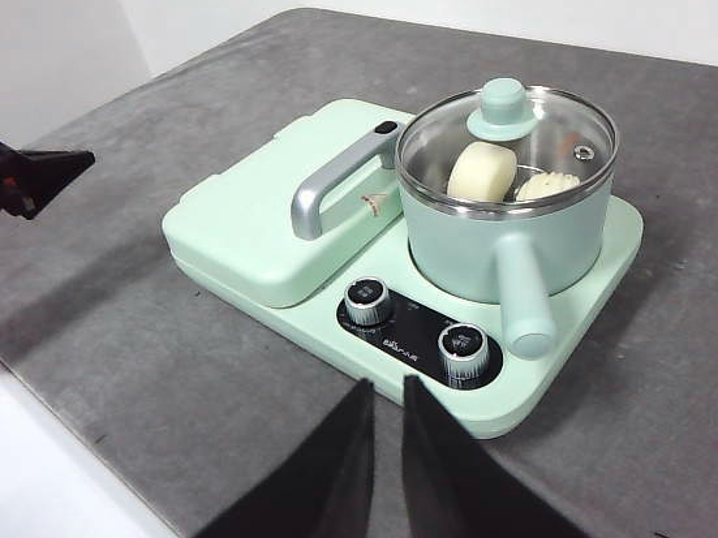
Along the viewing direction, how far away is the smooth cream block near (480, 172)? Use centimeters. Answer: 43.6 cm
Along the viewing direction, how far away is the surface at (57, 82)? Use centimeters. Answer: 148.2 cm
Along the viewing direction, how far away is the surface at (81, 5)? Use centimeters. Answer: 144.8 cm
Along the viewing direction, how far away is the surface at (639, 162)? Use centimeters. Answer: 60.5 cm
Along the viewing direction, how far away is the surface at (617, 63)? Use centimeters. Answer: 76.5 cm
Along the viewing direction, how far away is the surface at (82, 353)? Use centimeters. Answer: 54.6 cm
